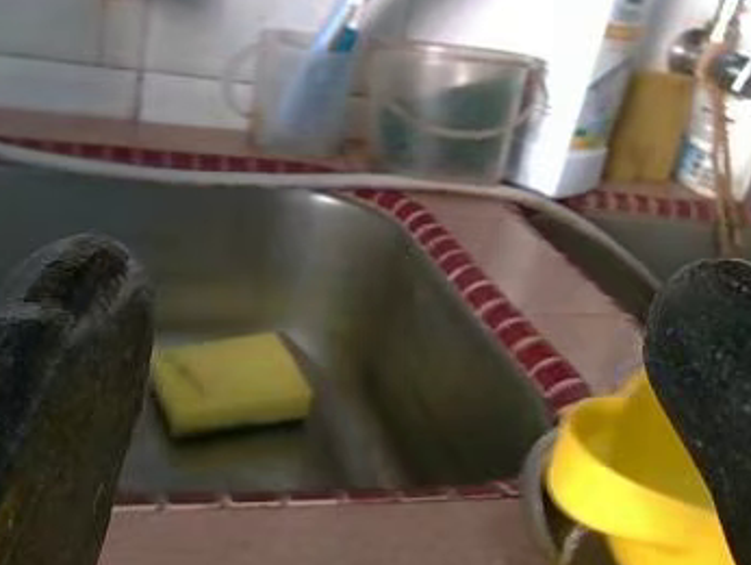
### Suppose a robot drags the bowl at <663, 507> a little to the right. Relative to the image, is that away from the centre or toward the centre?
away from the centre

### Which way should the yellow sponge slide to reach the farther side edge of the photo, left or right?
right

